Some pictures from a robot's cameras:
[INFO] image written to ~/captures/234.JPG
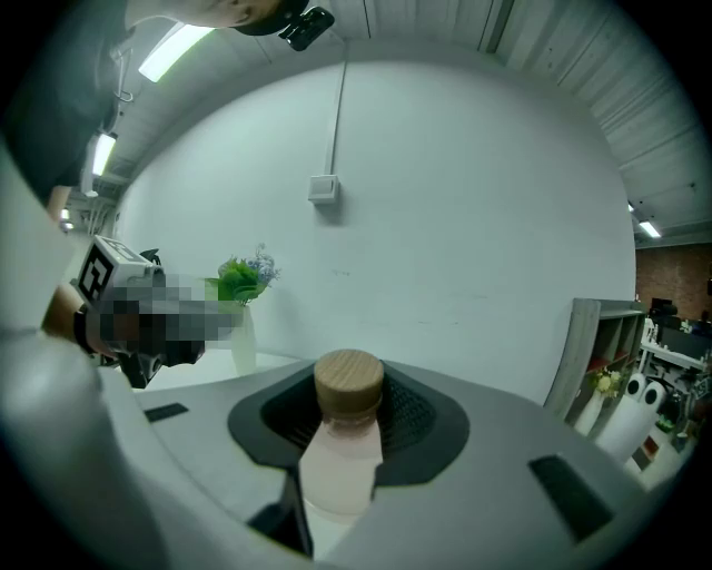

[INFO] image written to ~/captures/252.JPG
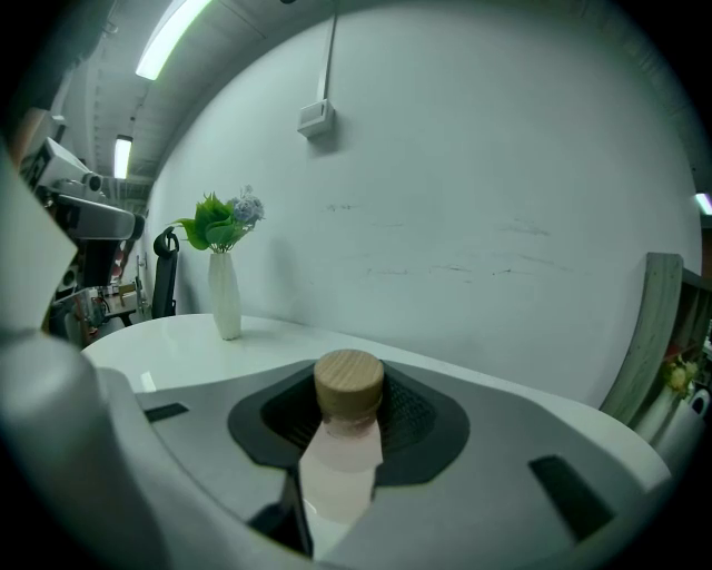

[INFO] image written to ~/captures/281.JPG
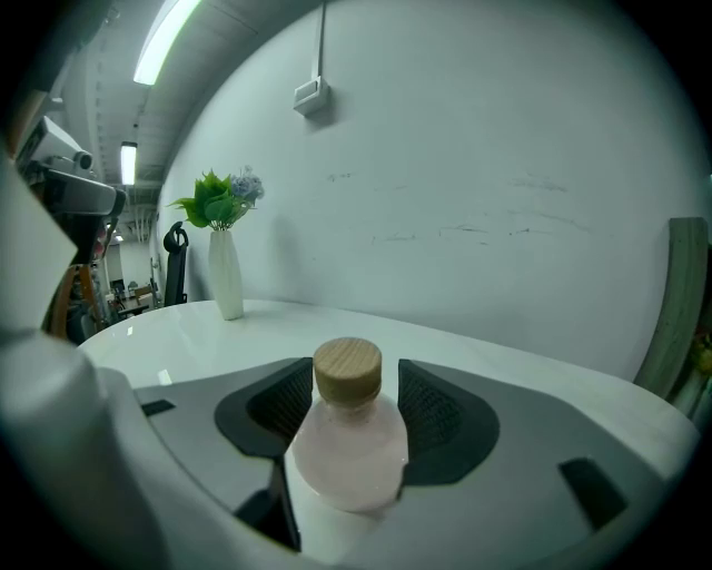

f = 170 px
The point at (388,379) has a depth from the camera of 18.4 centimeters.
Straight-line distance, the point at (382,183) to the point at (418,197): 8.2 centimeters.
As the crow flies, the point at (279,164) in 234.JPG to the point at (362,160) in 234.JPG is 32.9 centimeters.
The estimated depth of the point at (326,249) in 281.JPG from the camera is 39.9 centimeters.
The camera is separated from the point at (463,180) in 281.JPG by 25.0 centimeters.
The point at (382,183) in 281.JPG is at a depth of 31.4 centimeters.
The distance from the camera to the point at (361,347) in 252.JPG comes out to 36.4 centimeters.
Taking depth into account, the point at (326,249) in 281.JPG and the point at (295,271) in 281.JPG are 12.2 centimeters apart.
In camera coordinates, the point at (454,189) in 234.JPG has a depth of 46.1 centimeters.
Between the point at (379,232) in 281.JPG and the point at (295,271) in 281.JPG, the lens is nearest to the point at (379,232) in 281.JPG.
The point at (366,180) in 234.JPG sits 50.5 centimeters from the camera.
